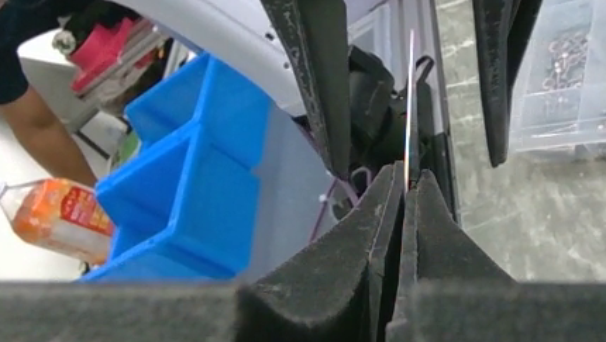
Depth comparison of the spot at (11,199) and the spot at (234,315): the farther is the spot at (11,199).
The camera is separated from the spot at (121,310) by 3.6 cm.
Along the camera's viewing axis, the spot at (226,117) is 80.3 cm out.
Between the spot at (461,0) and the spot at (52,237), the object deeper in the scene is the spot at (52,237).
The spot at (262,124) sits 86.9 cm from the camera.
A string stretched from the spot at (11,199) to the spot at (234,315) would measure 95.5 cm.
